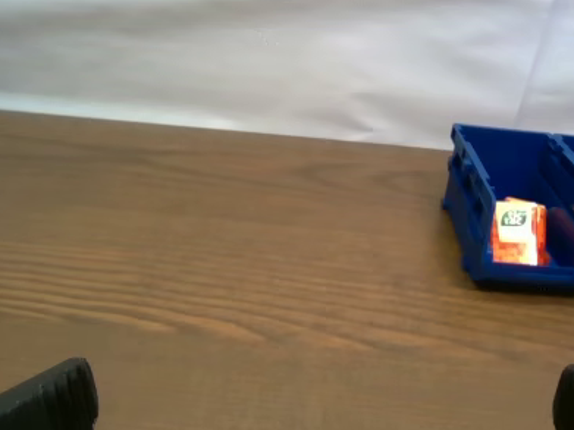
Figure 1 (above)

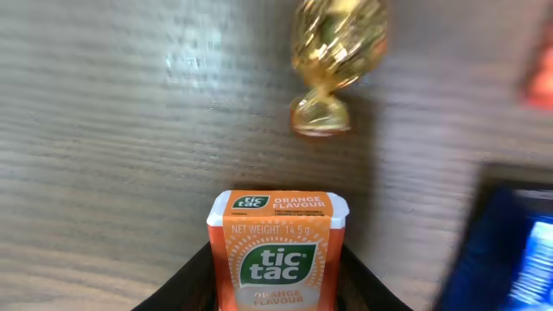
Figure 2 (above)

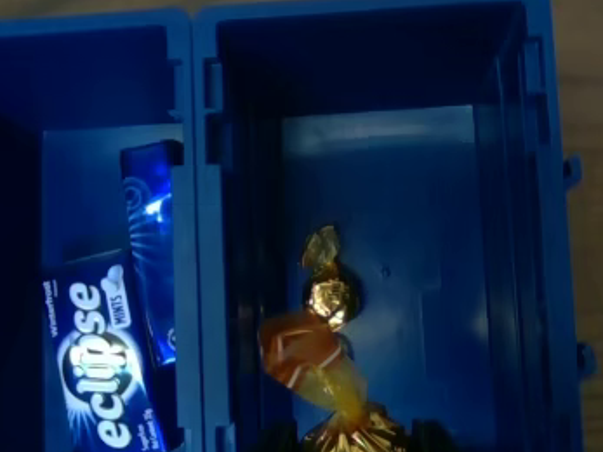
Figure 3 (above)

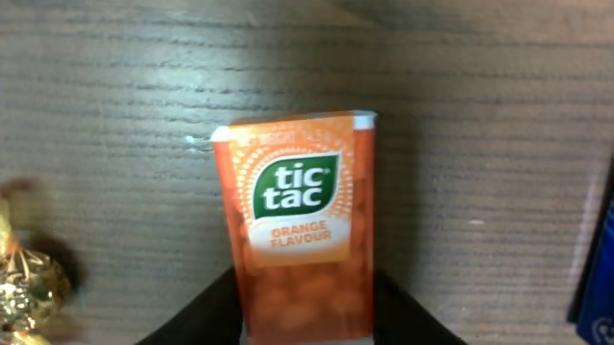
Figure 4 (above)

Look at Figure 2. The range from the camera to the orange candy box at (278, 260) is 0.076 metres.
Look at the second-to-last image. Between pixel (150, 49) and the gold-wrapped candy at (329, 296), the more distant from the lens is the gold-wrapped candy at (329, 296).
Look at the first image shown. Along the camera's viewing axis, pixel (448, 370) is 0.303 metres out.
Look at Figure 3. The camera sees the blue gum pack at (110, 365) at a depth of 0.213 metres.
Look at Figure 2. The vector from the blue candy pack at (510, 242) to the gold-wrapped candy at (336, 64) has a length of 0.075 metres.
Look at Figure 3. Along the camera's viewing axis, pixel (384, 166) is 0.233 metres out.
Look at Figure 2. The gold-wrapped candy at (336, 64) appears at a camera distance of 0.071 metres.
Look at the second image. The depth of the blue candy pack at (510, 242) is 0.084 metres.
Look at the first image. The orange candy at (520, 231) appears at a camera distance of 0.366 metres.
